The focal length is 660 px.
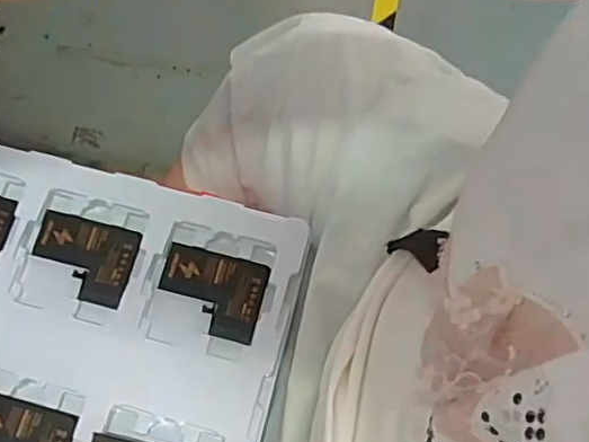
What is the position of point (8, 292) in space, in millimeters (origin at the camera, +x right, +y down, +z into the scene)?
(-209, 52, 471)

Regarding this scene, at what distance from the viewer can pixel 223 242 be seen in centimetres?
49.8

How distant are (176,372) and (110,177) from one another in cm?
15.8

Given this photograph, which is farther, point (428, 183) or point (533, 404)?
point (428, 183)

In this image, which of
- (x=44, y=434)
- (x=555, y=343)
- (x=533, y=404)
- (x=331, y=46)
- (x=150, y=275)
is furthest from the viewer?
(x=331, y=46)

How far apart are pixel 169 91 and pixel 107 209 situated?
774 millimetres

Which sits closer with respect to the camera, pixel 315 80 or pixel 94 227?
pixel 94 227

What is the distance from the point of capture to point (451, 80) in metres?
0.55

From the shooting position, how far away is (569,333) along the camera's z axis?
214mm

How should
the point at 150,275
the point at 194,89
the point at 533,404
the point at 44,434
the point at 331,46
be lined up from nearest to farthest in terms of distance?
the point at 533,404, the point at 44,434, the point at 150,275, the point at 331,46, the point at 194,89

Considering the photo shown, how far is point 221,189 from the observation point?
649 millimetres

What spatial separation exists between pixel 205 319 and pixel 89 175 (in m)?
0.15

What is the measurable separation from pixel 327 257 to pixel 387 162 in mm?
82

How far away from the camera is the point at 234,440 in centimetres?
44.4

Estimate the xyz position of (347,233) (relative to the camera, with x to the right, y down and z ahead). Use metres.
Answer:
(0.038, 0.010, 0.483)

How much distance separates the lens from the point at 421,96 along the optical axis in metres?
0.53

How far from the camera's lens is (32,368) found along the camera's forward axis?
17.86 inches

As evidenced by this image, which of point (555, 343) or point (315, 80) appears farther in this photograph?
point (315, 80)

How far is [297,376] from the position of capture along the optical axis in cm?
45.3

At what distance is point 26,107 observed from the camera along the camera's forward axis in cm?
116.6

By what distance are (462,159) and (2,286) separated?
344mm

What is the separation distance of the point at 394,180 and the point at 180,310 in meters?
0.18

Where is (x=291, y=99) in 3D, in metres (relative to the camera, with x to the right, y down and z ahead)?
(-0.004, -0.108, 0.601)
